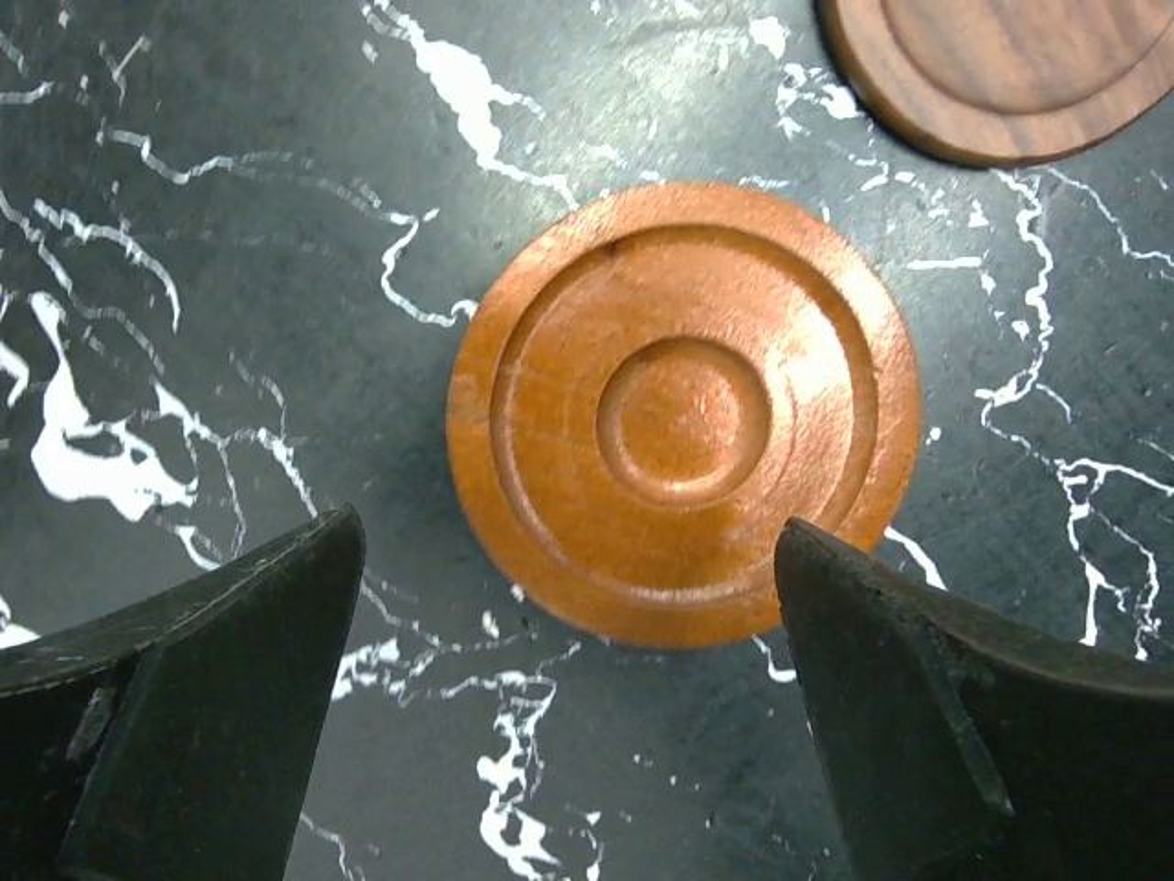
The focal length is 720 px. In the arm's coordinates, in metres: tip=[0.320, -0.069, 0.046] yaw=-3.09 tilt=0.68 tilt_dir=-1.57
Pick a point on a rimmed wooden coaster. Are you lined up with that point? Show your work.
Rimmed wooden coaster: pixel (686, 371)
Going straight down, the gripper lands at: (562, 507)
Error right in the picture ≈ 0.029 m
Error up in the picture ≈ 0.032 m
Picture right, in the arm's axes = (cos(yaw), sin(yaw)) = (cos(-3.09), sin(-3.09)) = (-0.999, -0.052)
Picture up, in the arm's axes = (-sin(yaw), cos(yaw)) = (0.052, -0.999)
Move = error right * picture right + error up * picture up = 0.029 * (-0.999, -0.052) + 0.032 * (0.052, -0.999) = (-0.027, -0.033) m
Target = tip + move = (0.320, -0.069) + (-0.027, -0.033) = (0.293, -0.102) m
Length of the move = sqrt((-0.027)^2 + (-0.033)^2) = 0.043 m
Lined up (within 0.02 m)? 0.043 >= 0.02, so no
